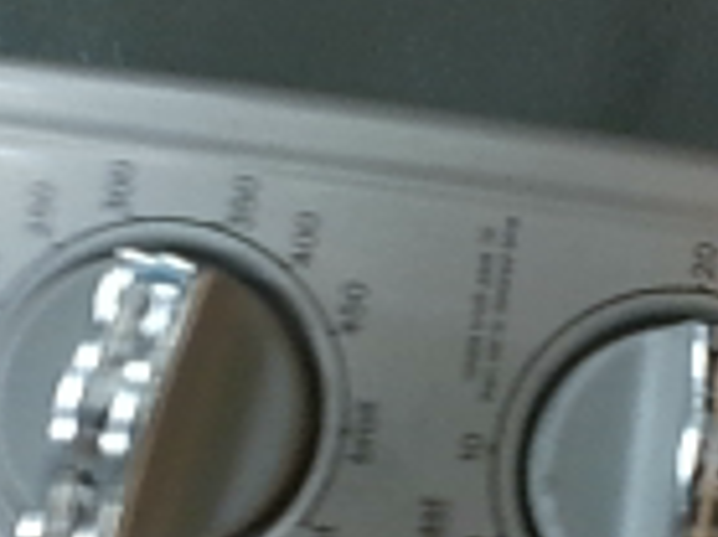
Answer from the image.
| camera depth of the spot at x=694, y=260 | 18.4 centimetres |
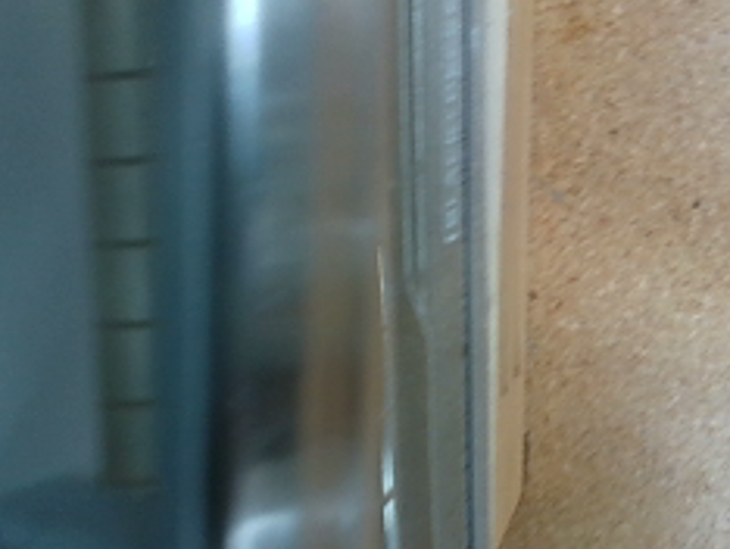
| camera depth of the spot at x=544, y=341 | 32.2 centimetres |
